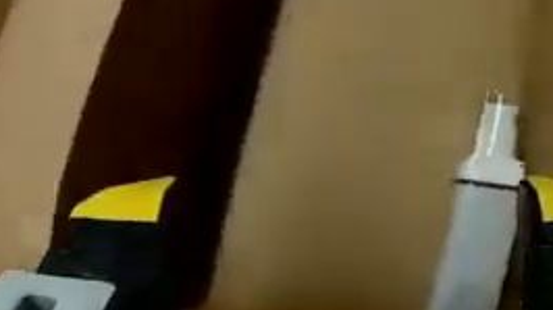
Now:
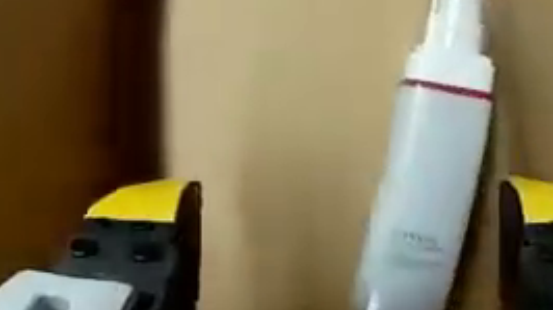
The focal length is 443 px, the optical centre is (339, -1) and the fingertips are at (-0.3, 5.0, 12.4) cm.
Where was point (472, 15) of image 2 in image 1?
[509, 129]
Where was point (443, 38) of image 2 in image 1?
[487, 148]
